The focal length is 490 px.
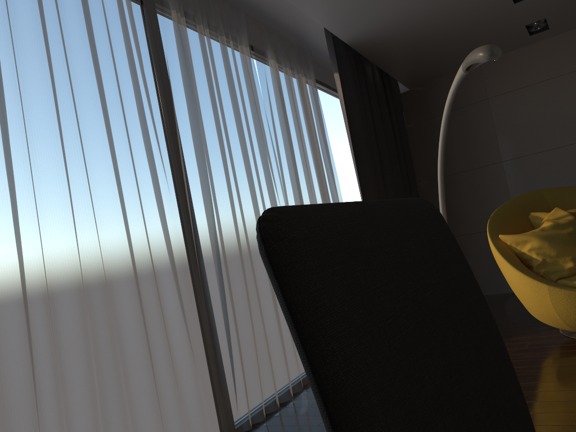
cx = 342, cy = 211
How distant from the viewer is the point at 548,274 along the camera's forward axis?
10.2ft

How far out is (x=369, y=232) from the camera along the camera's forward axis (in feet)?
1.40

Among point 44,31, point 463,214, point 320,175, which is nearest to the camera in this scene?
point 44,31

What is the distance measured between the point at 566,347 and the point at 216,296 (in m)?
2.13

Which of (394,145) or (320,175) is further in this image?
(394,145)

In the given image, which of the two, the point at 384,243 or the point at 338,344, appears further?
the point at 384,243

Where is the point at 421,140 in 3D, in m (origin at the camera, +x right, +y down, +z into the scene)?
(0.93, -0.83, 5.82)

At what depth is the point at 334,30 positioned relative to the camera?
3.77m

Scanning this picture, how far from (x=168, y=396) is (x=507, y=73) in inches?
178

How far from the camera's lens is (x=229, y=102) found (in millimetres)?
3195

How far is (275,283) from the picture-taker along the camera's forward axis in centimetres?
33

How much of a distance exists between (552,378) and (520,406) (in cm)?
230

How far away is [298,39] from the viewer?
425 centimetres

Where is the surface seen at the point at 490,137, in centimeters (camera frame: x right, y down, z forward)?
(160, -79, 532)

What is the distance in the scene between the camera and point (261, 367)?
2951 mm

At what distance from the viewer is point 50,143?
1937 mm

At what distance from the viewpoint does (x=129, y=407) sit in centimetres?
207

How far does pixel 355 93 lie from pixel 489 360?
3.98m

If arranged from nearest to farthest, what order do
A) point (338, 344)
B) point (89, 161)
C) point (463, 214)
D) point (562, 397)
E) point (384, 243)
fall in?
point (338, 344) < point (384, 243) < point (89, 161) < point (562, 397) < point (463, 214)

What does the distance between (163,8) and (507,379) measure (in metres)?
2.90

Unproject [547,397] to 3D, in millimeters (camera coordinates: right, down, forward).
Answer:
(971, 886, 2345)

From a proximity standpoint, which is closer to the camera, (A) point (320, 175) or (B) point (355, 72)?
(A) point (320, 175)

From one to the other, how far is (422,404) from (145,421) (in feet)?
6.84
